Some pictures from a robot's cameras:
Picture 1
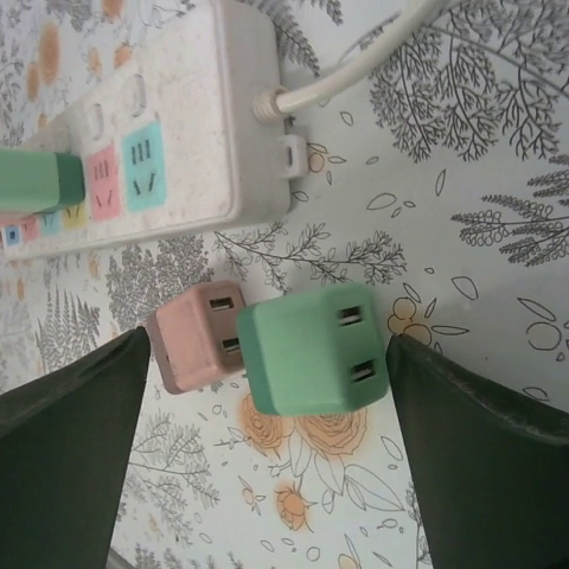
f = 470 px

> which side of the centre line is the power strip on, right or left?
Left
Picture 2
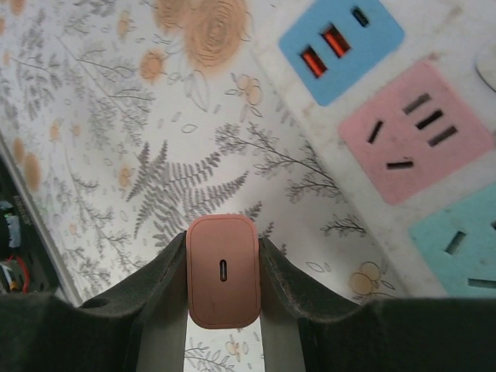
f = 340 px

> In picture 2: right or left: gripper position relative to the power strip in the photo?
Left
